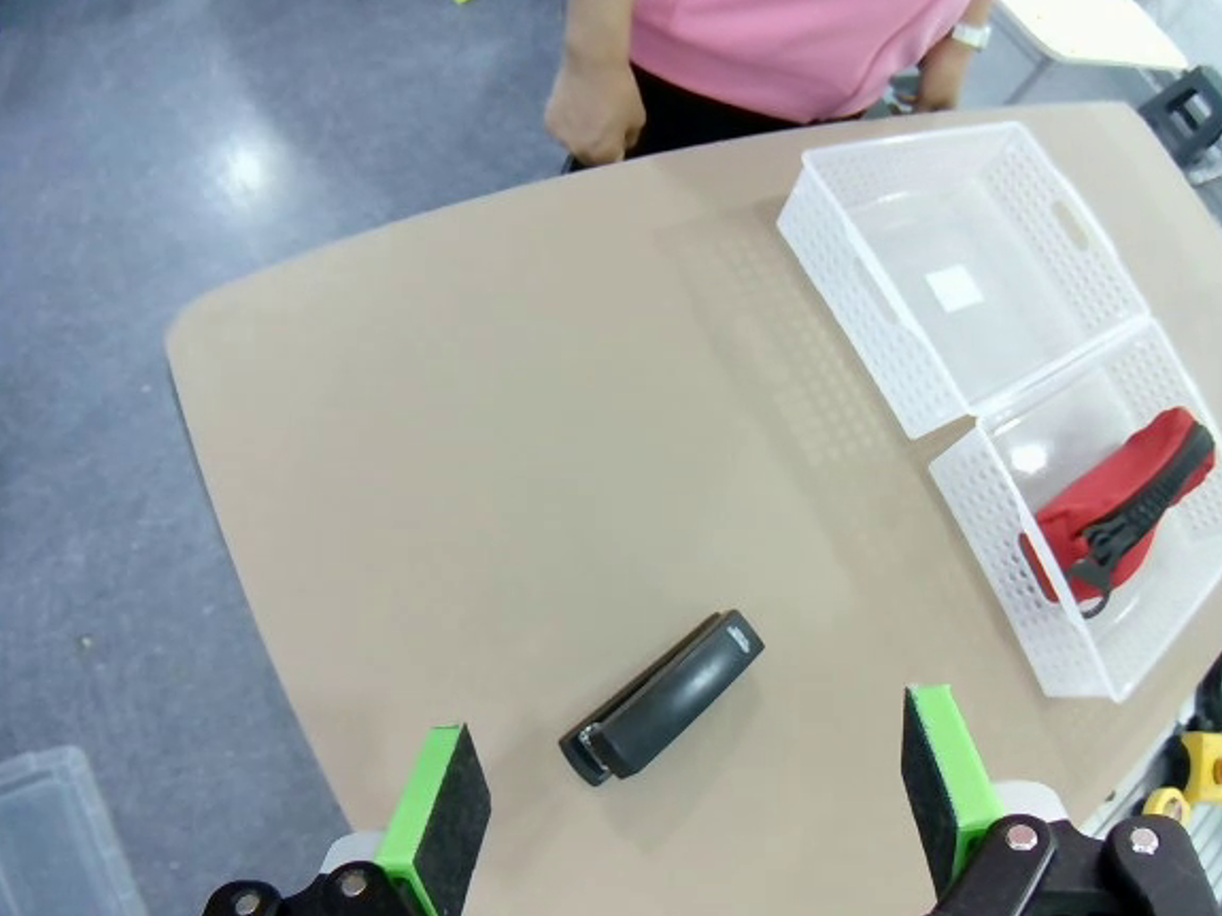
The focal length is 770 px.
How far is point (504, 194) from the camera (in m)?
0.502
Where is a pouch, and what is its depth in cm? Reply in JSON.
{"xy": [1112, 515], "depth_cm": 45.1}
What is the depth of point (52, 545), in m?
1.115
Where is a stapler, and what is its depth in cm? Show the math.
Pixel: (664, 696)
Opposite edges: (579, 772), (753, 630)
Size in the image = √((753 - 579)² + (772 - 630)²) = 225 px
Physical size ≈ 12.1 cm
Distance = focal length × physical size / size in the image = 770 × 12.1 / 225 = 41.4 cm
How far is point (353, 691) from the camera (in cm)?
38.4
